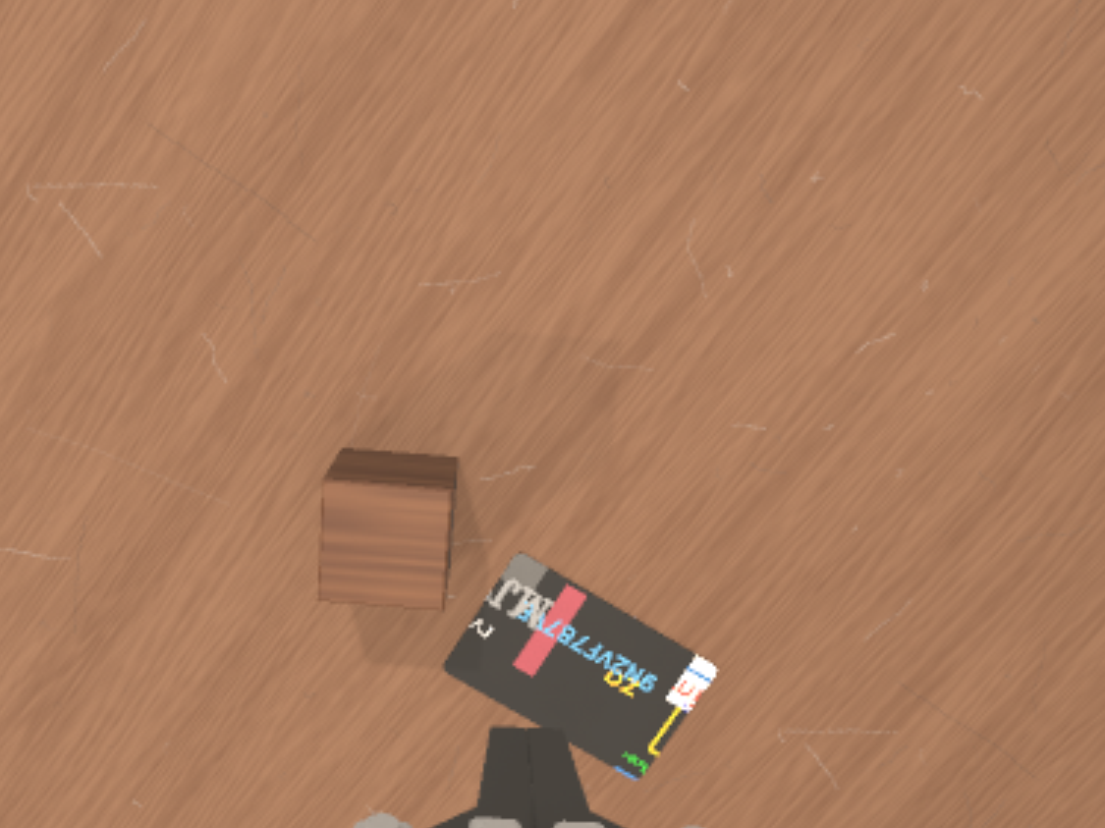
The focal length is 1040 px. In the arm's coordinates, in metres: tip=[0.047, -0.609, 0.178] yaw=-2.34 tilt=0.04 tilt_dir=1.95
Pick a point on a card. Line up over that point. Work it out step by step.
Card: at (579, 667)
Where the gripper would land: (513, 465)
Offset right in the picture ≈ 0.027 m
Offset up in the picture ≈ -0.074 m
Picture right, in the arm's axes = (cos(yaw), sin(yaw)) = (cos(-2.34), sin(-2.34)) = (-0.696, -0.718)
Picture up, in the arm's axes = (-sin(yaw), cos(yaw)) = (0.718, -0.696)
Move = offset right × picture right + offset up × picture up = 0.027 × (-0.696, -0.718) + (-0.074) × (0.718, -0.696) = (-0.072, 0.032) m
Goal = tip + move = (0.047, -0.609) + (-0.072, 0.032) = (-0.025, -0.577) m
Distance to move = √((-0.072)² + 0.032²) = 0.079 m
Lined up before moving (within 0.02 m)? 0.079 ≥ 0.02, so no
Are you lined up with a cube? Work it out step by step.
Cube: at (387, 528)
Where the gripper would land: (513, 465)
Offset right in the picture ≈ -0.039 m
Offset up in the picture ≈ -0.011 m
Picture right, in the arm's axes = (cos(yaw), sin(yaw)) = (cos(-2.34), sin(-2.34)) = (-0.696, -0.718)
Picture up, in the arm's axes = (-sin(yaw), cos(yaw)) = (0.718, -0.696)
Move = offset right × picture right + offset up × picture up = -0.039 × (-0.696, -0.718) + (-0.011) × (0.718, -0.696) = (0.019, 0.036) m
Goal = tip + move = (0.047, -0.609) + (0.019, 0.036) = (0.066, -0.573) m
Distance to move = √(0.019² + 0.036²) = 0.041 m
Lined up (within 0.02 m)? 0.041 ≥ 0.02, so no
